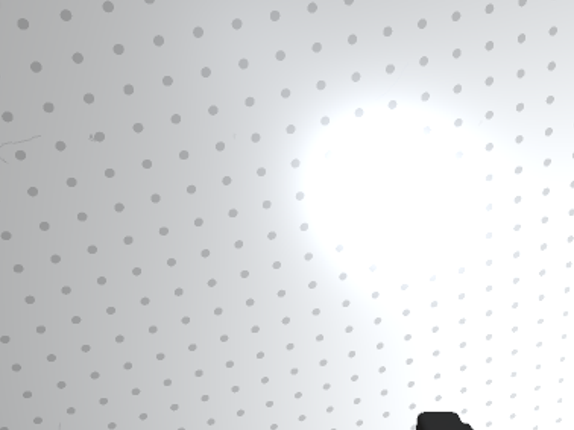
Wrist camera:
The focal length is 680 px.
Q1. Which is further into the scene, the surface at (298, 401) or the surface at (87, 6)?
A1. surface at (298, 401)

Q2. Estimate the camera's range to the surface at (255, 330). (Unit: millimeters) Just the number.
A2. 414

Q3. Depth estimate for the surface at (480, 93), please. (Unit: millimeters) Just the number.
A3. 398

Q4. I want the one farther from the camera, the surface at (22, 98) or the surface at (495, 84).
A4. surface at (495, 84)

